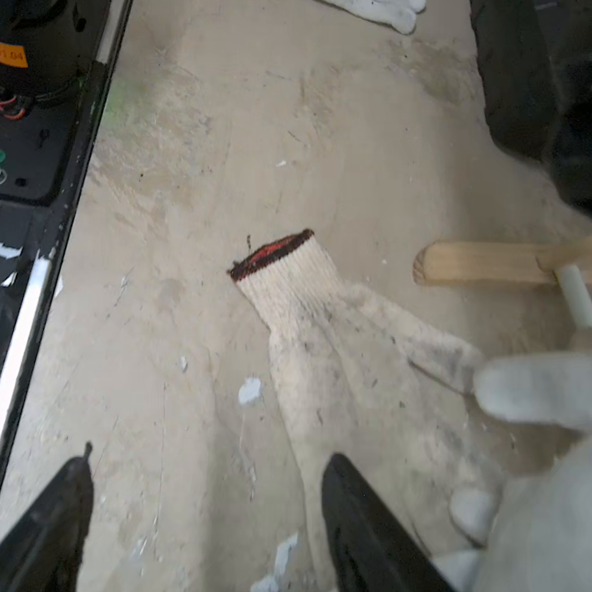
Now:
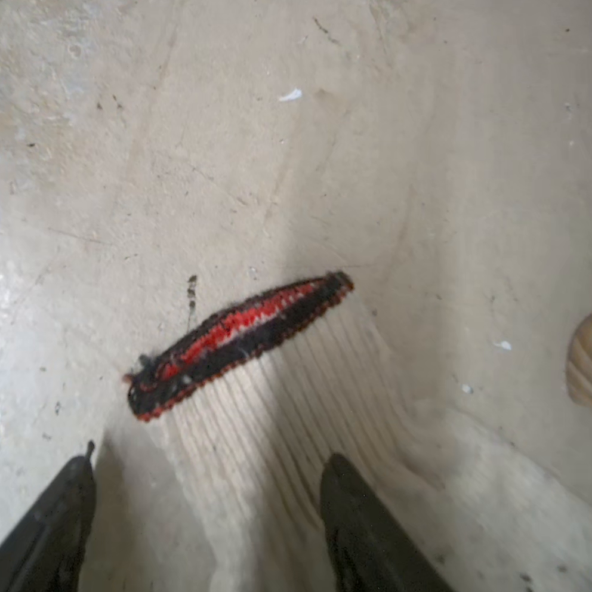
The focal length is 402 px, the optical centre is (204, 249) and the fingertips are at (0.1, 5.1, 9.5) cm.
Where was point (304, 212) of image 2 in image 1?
[292, 210]
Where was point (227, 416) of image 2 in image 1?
[269, 279]
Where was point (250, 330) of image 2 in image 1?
[275, 250]
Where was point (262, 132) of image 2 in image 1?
[271, 179]
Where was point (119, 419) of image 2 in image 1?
[226, 284]
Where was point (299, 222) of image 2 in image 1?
[290, 213]
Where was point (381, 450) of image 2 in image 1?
[331, 293]
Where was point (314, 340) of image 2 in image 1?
[299, 252]
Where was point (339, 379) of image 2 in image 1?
[311, 267]
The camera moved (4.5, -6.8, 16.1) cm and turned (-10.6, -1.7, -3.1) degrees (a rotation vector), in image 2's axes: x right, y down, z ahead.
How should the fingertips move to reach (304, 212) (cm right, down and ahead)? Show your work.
Match in image 1: (292, 210)
Lens distortion: small
With the camera's turn undone = (292, 210) rotated by (10.6, 1.7, 3.1) degrees = (312, 138)
Parallax in y = 138 - 212 = -74 px
Pixels from centre = 138 - 249 = -111 px
Depth = (focal length × move down - pixels from centre × move ahead) / parallax = (402 × (-6.8) - (-111) × 16.1) / (-74) = (-2733.6 - (-1787.1)) / (-74) = -946.5 / (-74) = 12.8 cm
Right of the camera = (x - centre x) × depth / focal length = (304 - 204) × 12.8 / 402 = 3.2 cm
Down from the camera = (y - centre y) × depth / focal length = (212 - 249) × 12.8 / 402 = -1.2 cm
From the fingertips = (right, down, depth) - fingertips = (3.2, -1.2, 12.8) - (0.1, 5.1, 9.5) = (3.1, -6.3, 3.3) cm
Is that point where the fingertips would close? no
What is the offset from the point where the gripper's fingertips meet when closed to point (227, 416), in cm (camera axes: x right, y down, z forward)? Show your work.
Match in image 1: (269, 279)
Lens distortion: small
With the camera's turn undone = (269, 279) rotated by (10.6, 1.7, 3.1) degrees = (282, 208)
Parallax in y = 208 - 416 = -208 px
Pixels from centre = 208 - 249 = -41 px
Depth = (focal length × move down - pixels from centre × move ahead) / parallax = (402 × (-6.8) - (-41) × 16.1) / (-208) = (-2733.6 - (-660.1)) / (-208) = -2073.5 / (-208) = 10.0 cm
Right of the camera ≈ 0.6 cm
Down from the camera ≈ 3.8 cm
From the fingertips = (right, down, depth) - fingertips = (0.6, 3.8, 10.0) - (0.1, 5.1, 9.5) = (0.5, -1.3, 0.5) cm
Is that point where the fingertips would close? maybe
